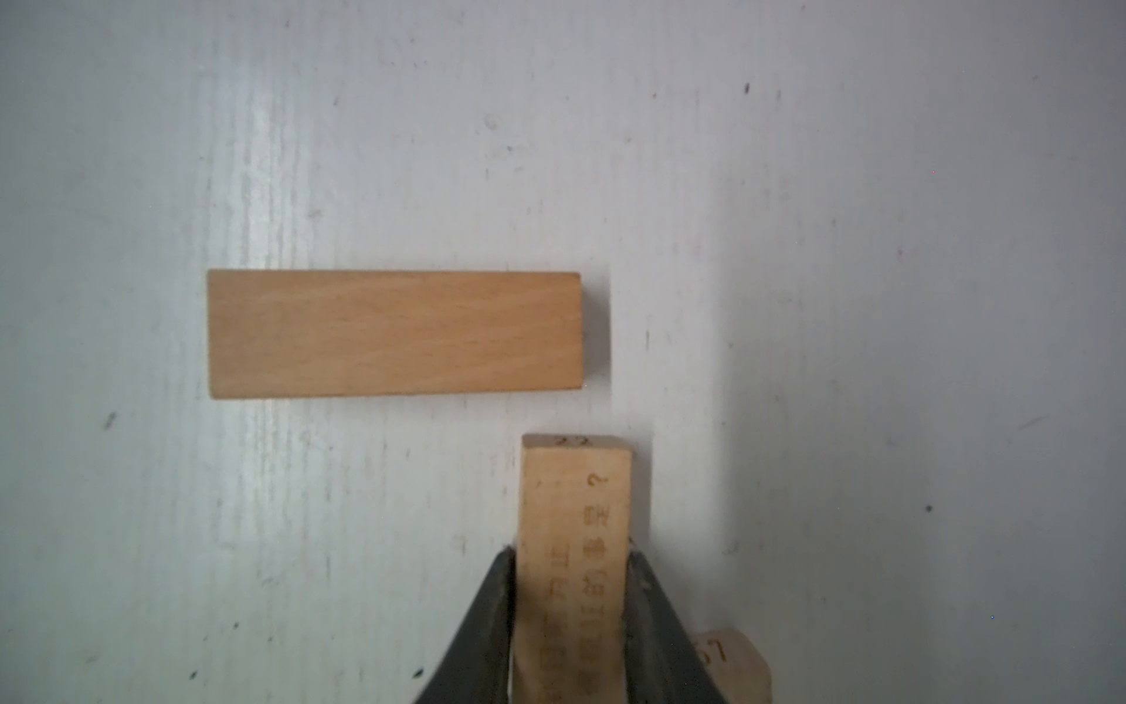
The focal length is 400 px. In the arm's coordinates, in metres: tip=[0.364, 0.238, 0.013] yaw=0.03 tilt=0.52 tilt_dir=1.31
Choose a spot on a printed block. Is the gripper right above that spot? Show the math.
Printed block: pixel (573, 506)
Going straight down, the gripper lands at: (563, 576)
Offset right in the image ~ 0.001 m
Offset up in the image ~ 0.019 m
Image right, in the arm's axes = (cos(yaw), sin(yaw)) = (cos(0.03), sin(0.03)) = (1.000, 0.030)
Image up, in the arm's axes = (-sin(yaw), cos(yaw)) = (-0.030, 1.000)
Move = offset right * image right + offset up * image up = 0.001 * (1.000, 0.030) + 0.019 * (-0.030, 1.000) = (0.000, 0.019) m
Target = tip + move = (0.364, 0.238) + (0.000, 0.019) = (0.364, 0.257) m
Distance to move = sqrt(0.000**2 + 0.019**2) = 0.019 m
Lined up (within 0.02 m)? 0.019 < 0.02, so yes
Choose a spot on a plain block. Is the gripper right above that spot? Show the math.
Plain block: pixel (394, 332)
Going straight down, the gripper lands at: (563, 576)
Offset right in the image ~ -0.037 m
Offset up in the image ~ 0.053 m
Image right, in the arm's axes = (cos(yaw), sin(yaw)) = (cos(0.03), sin(0.03)) = (1.000, 0.030)
Image up, in the arm's axes = (-sin(yaw), cos(yaw)) = (-0.030, 1.000)
Move = offset right * image right + offset up * image up = -0.037 * (1.000, 0.030) + 0.053 * (-0.030, 1.000) = (-0.039, 0.052) m
Target = tip + move = (0.364, 0.238) + (-0.039, 0.052) = (0.325, 0.290) m
Distance to move = sqrt((-0.039)**2 + 0.052**2) = 0.065 m
Lined up (within 0.02 m)? 0.065 >= 0.02, so no
